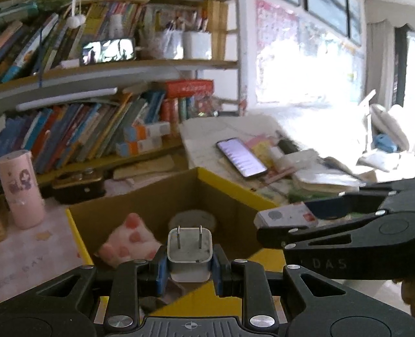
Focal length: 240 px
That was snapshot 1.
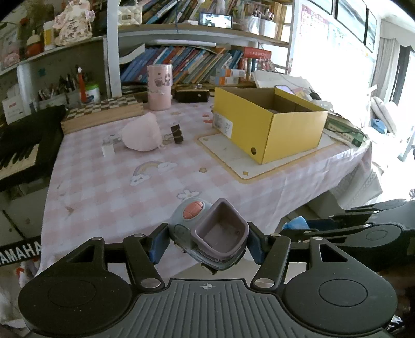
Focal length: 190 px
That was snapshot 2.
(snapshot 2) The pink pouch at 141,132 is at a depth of 37.7 centimeters.
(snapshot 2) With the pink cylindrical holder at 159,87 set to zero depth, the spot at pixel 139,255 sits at -50.4 centimeters.
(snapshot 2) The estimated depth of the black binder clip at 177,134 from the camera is 44.4 centimeters.
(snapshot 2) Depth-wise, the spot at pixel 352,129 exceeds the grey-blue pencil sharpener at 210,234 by 47.3 centimeters.
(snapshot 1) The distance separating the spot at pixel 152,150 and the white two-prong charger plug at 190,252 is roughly 66.3 centimeters.
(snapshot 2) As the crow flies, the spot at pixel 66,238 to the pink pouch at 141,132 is 25.1 centimeters.
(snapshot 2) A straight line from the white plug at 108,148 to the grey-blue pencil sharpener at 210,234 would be 36.9 centimeters long.
